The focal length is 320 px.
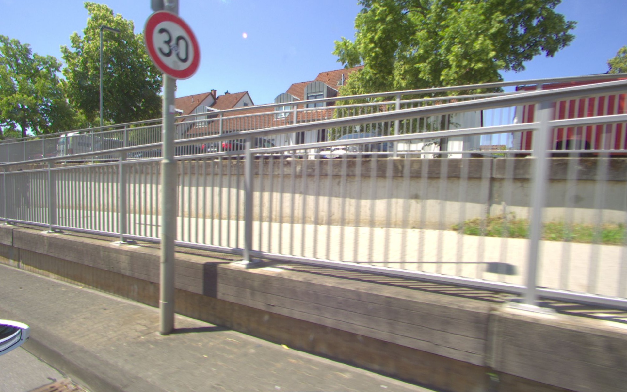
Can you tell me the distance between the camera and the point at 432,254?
4080 mm

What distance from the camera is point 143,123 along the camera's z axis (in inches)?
419

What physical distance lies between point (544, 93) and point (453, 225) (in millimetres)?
4406

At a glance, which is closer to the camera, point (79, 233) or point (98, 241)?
point (98, 241)

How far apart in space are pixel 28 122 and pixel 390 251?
30.8m

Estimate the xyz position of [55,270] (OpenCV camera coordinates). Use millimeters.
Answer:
(-4530, 1160, 5627)

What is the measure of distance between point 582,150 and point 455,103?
0.76 m

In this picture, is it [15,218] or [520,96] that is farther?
[15,218]

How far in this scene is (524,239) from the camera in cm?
502

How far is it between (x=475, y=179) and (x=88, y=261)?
21.5 feet

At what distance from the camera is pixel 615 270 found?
327 centimetres

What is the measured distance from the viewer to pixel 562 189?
17.6 feet

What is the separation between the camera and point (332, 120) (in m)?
2.63

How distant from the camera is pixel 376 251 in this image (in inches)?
168

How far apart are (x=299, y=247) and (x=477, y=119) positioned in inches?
157

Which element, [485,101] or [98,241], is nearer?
[485,101]

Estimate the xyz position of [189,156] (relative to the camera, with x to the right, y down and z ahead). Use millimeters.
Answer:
(-1417, -498, 3656)

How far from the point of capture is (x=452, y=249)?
439 centimetres

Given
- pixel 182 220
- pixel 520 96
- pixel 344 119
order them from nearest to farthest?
1. pixel 520 96
2. pixel 344 119
3. pixel 182 220

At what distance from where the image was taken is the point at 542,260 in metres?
3.71

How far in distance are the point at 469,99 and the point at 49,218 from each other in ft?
23.3

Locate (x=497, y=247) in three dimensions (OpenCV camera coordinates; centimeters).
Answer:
(255, 61, 447)

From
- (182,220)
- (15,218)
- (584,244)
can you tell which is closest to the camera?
(182,220)
